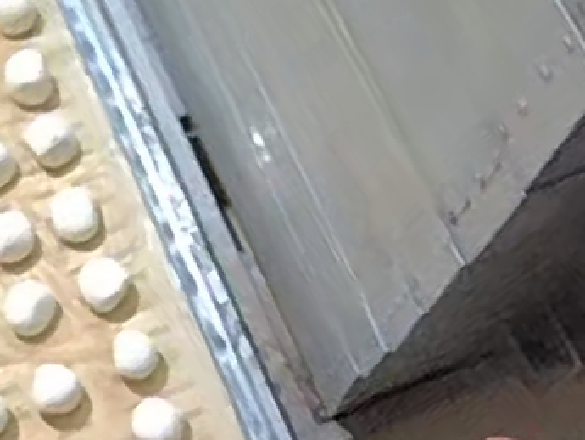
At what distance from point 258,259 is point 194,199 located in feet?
0.316

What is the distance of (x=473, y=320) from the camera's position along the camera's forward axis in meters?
0.911

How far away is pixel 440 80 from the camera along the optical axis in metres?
0.555

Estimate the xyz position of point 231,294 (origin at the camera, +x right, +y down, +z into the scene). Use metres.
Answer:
(-0.063, 0.076, 1.038)

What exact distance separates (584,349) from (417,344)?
5.71 inches

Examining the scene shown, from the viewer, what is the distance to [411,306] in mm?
711

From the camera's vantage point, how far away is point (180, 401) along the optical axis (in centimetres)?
98.1

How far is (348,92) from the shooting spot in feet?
2.184

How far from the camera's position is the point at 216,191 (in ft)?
3.495

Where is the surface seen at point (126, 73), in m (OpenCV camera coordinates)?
(-0.181, -0.158, 1.119)

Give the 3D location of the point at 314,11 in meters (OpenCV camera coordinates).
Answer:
(0.013, -0.130, 0.660)

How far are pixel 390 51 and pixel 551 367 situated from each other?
0.482 meters

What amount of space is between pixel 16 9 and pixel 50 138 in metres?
0.145

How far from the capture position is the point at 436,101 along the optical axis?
0.567 m

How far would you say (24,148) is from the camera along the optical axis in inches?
40.42

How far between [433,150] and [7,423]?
0.532 m

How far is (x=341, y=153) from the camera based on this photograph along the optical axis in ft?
2.347
